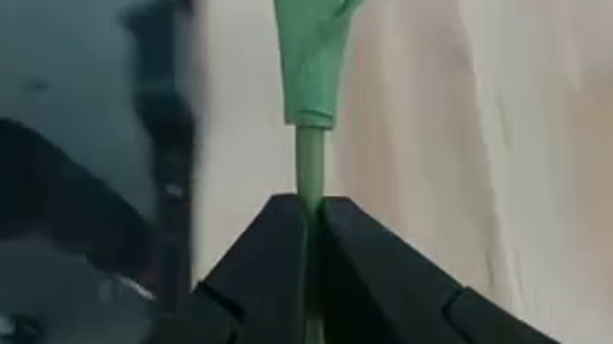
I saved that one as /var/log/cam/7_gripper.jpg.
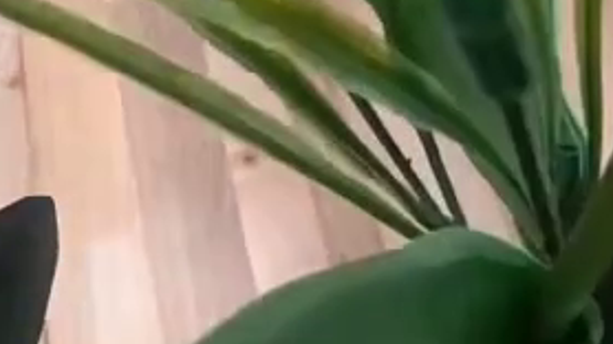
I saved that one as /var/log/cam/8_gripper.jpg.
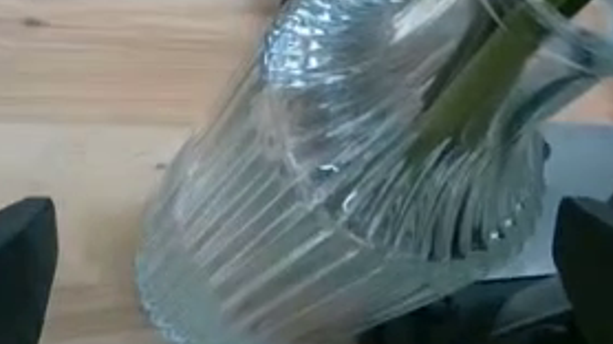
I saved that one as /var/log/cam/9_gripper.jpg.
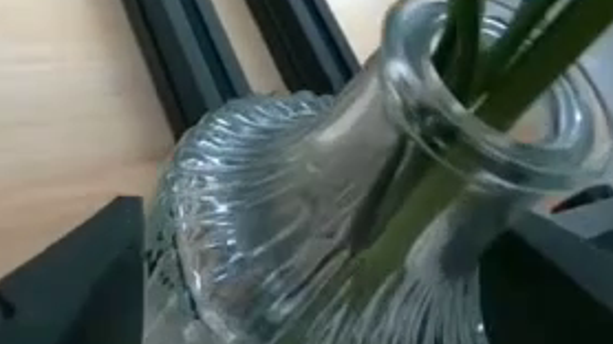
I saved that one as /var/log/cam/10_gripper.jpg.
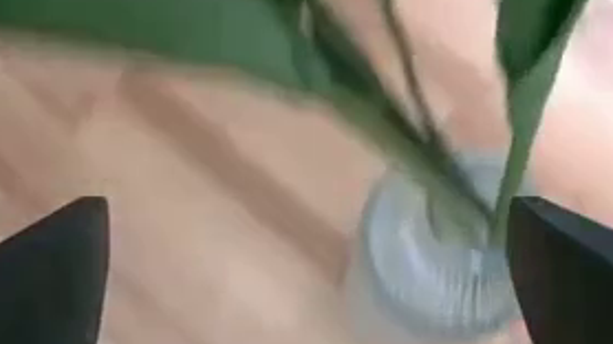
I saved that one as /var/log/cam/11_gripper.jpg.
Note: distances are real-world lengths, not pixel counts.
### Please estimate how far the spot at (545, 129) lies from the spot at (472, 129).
roughly 33 millimetres

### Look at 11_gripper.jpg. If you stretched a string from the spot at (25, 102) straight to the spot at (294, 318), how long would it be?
roughly 161 millimetres

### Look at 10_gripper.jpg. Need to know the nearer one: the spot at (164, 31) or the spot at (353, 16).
the spot at (164, 31)

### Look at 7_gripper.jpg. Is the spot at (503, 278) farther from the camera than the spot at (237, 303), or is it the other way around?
the spot at (503, 278)

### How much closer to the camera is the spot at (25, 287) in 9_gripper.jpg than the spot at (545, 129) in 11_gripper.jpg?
241 millimetres

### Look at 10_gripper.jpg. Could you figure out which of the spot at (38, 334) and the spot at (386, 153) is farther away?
the spot at (386, 153)

